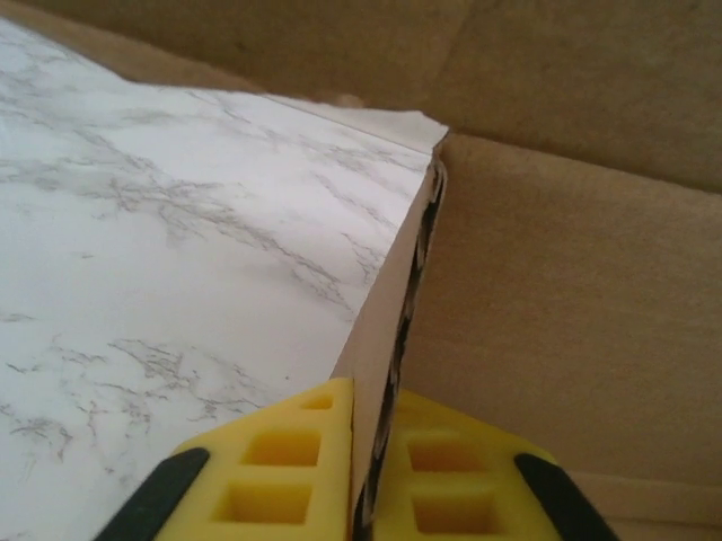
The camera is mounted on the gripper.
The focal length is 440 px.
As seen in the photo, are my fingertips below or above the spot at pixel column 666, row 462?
above
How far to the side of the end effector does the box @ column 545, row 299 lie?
right by 0.037 m
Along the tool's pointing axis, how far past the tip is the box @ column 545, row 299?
0.009 m
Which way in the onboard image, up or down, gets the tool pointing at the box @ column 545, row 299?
up
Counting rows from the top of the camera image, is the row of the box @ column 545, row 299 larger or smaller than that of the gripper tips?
smaller
